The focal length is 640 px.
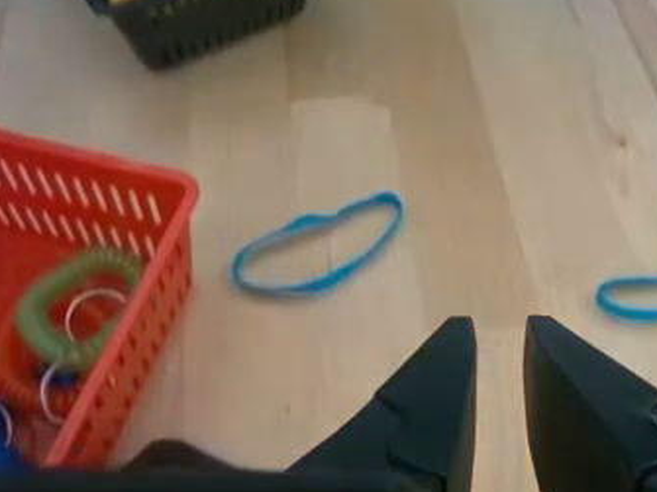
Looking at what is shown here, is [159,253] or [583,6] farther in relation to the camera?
[583,6]

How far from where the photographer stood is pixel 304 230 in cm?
27.8

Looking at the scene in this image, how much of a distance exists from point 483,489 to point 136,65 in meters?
0.257

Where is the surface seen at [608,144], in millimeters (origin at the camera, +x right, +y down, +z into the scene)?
(137, -50, 292)

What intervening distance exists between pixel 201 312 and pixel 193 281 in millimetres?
14

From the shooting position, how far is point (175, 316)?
257 mm

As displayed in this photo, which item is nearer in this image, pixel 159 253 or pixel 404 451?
pixel 404 451

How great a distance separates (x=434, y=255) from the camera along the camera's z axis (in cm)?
26.8

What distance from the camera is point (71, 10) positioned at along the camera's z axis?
35.6 cm

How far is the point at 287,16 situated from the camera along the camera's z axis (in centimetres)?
34.0

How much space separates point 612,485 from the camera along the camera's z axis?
0.061 m

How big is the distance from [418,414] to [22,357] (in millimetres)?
205

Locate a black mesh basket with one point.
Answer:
(206, 2)

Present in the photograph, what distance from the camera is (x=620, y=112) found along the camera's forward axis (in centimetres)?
30.2

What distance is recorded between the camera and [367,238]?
0.899ft

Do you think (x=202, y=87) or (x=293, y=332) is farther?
(x=202, y=87)

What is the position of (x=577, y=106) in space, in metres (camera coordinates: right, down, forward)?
(0.126, -0.071, 0.305)

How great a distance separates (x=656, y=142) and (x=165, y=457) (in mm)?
255
